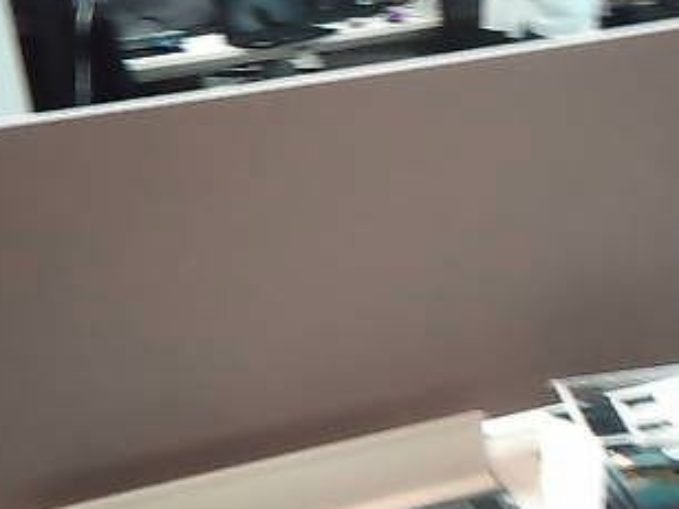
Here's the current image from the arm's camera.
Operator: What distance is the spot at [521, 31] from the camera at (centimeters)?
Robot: 297.3 centimeters
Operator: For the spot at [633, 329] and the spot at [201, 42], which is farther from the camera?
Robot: The spot at [201, 42]
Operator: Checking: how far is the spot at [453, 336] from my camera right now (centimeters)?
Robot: 83.9 centimeters
